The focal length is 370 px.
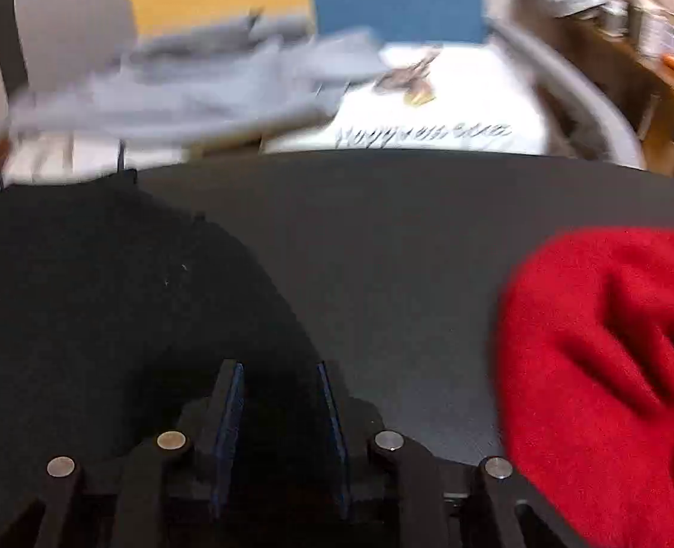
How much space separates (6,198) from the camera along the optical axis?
241 millimetres

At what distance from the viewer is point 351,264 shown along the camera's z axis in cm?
22.7

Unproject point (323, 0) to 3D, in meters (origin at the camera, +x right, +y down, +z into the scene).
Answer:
(-0.004, -0.529, 0.575)

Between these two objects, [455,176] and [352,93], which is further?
[352,93]

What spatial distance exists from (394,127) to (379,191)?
0.263m

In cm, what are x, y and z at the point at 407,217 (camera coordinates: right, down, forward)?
(4.9, -3.8, 24.8)

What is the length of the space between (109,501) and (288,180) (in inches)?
9.95

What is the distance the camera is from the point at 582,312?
0.175 m

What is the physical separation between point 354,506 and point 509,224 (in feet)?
0.745

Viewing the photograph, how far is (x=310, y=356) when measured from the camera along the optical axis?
180mm

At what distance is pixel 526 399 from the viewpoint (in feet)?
0.515

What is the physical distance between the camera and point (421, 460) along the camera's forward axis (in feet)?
0.238

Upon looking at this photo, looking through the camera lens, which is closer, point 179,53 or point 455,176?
point 455,176

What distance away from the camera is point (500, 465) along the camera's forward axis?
2.79 inches

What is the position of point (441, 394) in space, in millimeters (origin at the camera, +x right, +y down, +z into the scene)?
(54, 60, 175)

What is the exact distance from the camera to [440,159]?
0.287 m

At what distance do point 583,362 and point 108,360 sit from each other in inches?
9.96

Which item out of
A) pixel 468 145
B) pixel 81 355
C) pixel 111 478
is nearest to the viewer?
pixel 111 478

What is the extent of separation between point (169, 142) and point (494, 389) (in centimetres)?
53.1

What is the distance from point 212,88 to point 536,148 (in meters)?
0.522

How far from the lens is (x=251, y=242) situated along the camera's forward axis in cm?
24.2

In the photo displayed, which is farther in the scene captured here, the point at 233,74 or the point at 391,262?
the point at 233,74

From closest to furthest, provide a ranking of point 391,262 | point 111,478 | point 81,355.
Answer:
1. point 111,478
2. point 81,355
3. point 391,262
